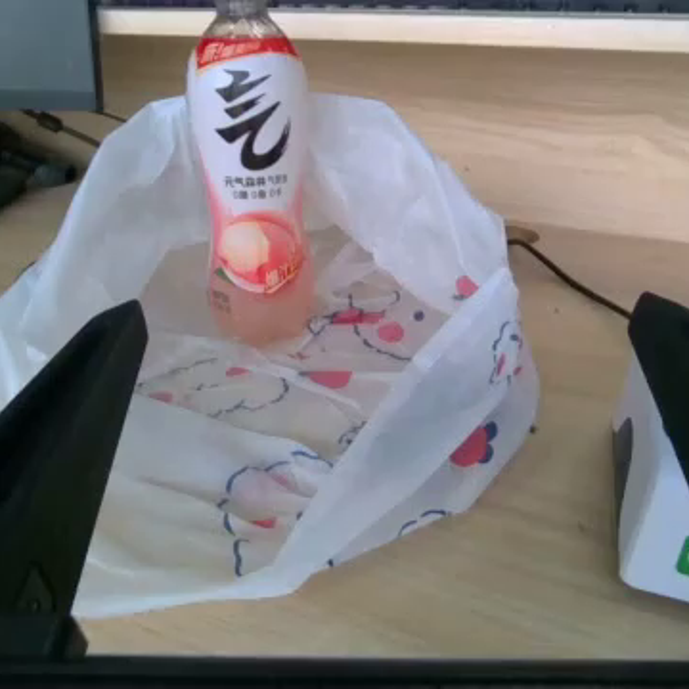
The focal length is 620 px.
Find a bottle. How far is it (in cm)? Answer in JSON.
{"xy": [247, 96], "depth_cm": 32.1}
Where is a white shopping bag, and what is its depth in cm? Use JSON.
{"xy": [307, 446], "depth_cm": 31.4}
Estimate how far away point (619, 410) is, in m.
0.310
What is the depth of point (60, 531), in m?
0.083
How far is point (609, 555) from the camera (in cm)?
25.7
